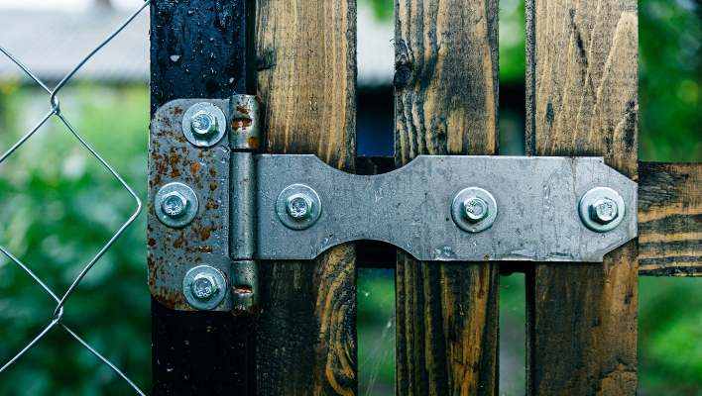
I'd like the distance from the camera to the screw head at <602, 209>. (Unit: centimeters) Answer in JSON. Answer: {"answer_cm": 32.3}
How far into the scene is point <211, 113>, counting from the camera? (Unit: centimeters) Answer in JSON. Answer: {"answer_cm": 32.4}
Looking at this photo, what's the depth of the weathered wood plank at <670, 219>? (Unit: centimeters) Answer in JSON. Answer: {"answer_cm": 33.3}
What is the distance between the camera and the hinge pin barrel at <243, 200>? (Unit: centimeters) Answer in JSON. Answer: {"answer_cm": 31.9}
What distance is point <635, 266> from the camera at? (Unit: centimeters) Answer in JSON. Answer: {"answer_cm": 33.0}
